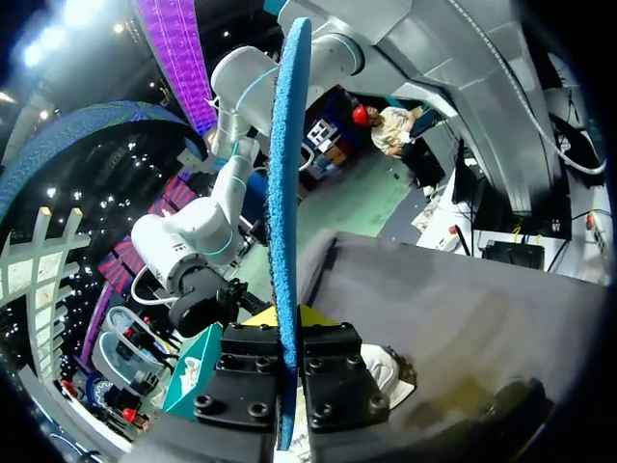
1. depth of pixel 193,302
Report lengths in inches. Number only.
9.3
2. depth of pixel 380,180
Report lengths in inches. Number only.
112.4
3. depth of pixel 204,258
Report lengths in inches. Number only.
13.0
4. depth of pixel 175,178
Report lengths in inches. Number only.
229.4
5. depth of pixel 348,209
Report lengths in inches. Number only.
121.7
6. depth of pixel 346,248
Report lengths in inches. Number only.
26.3
